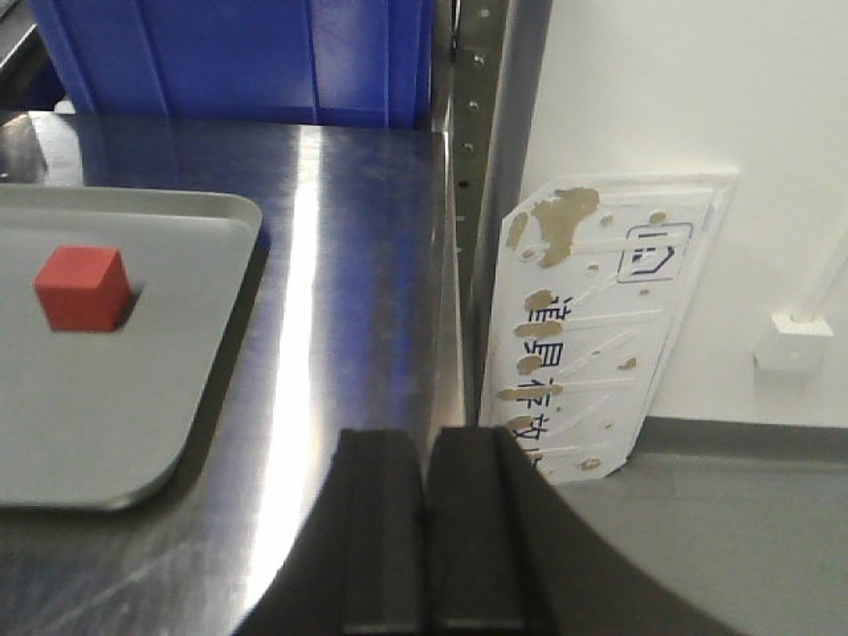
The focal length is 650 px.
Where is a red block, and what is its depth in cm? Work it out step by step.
Position in the image: (81, 285)
Edge pixels: (82, 247), (82, 330)
Size in the image = 330 - 247 = 83 px
True size ≈ 4.6 cm
Depth = focal length × true size / size in the image = 650 × 4.6 / 83 = 36.0 cm
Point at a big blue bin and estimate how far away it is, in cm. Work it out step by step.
Position in the image: (346, 62)
Edge pixels: (54, 63), (428, 63)
Size in the image = 428 - 54 = 374 px
True size ≈ 31.2 cm
Depth = focal length × true size / size in the image = 650 × 31.2 / 374 = 54.2 cm
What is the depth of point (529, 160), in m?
0.826
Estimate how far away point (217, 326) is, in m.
0.375
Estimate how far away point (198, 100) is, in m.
0.574
